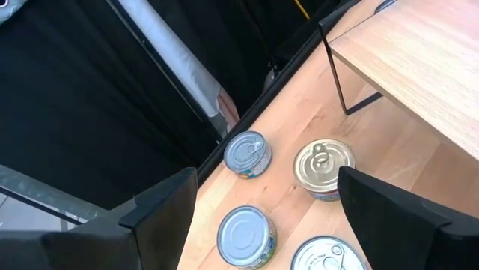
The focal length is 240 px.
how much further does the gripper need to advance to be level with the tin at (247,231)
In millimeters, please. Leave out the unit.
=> 190
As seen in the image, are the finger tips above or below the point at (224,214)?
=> above
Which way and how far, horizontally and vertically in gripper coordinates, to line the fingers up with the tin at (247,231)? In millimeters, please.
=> 2 to the left / 194 down
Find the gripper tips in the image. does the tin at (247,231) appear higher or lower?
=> lower
